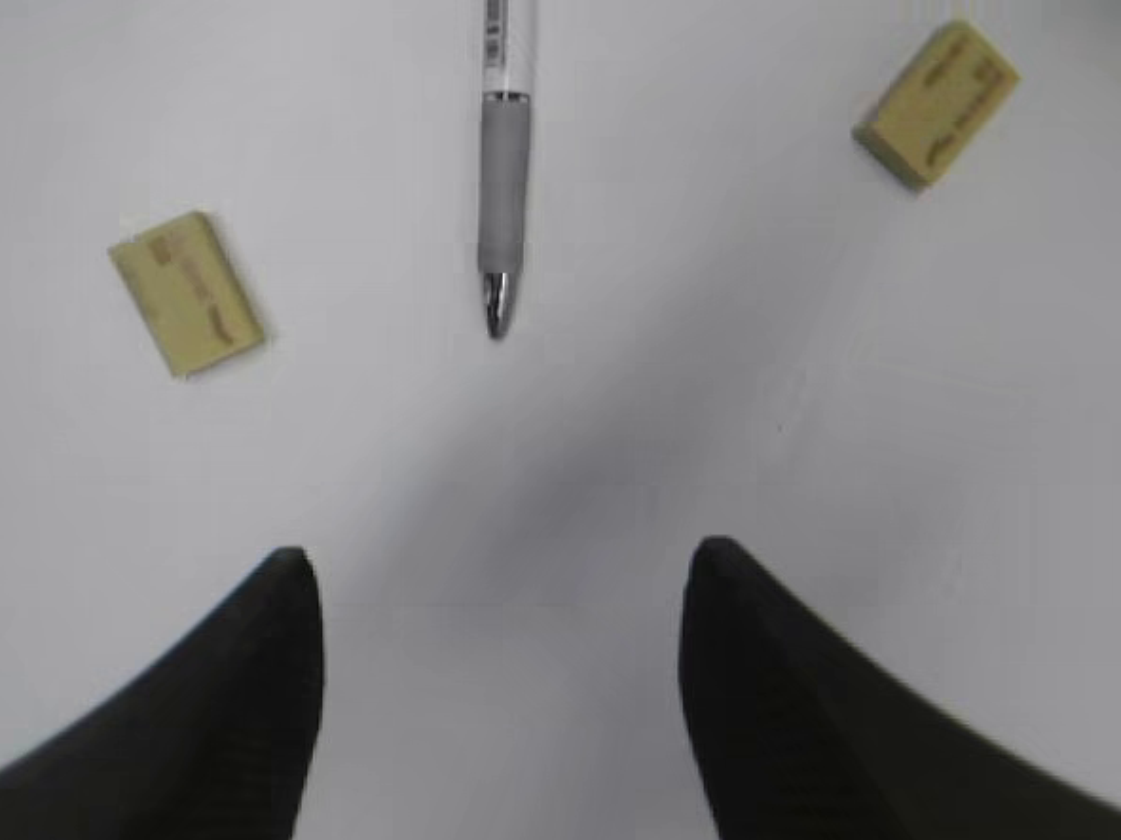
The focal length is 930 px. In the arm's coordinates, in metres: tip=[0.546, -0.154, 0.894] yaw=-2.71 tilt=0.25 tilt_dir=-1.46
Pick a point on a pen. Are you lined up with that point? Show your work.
Pen: at (505, 171)
Spot straight below the gripper: (464, 438)
Error right in the image ≈ 0.010 m
Error up in the image ≈ 0.064 m
Image right, in the arm's axes = (cos(yaw), sin(yaw)) = (cos(-2.71), sin(-2.71)) = (-0.908, -0.418)
Image up, in the arm's axes = (-sin(yaw), cos(yaw)) = (0.418, -0.908)
Move = error right * image right + error up * image up = 0.010 * (-0.908, -0.418) + 0.064 * (0.418, -0.908) = (0.018, -0.062) m
Target = tip + move = (0.546, -0.154) + (0.018, -0.062) = (0.564, -0.216) m
Length of the move = sqrt(0.018^2 + (-0.062)^2) = 0.065 m
Lined up (within 0.02 m)? 0.065 >= 0.02, so no
